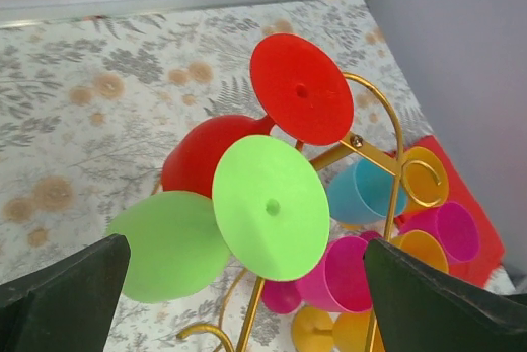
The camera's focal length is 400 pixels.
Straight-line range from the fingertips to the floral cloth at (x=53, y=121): 44.8 centimeters.
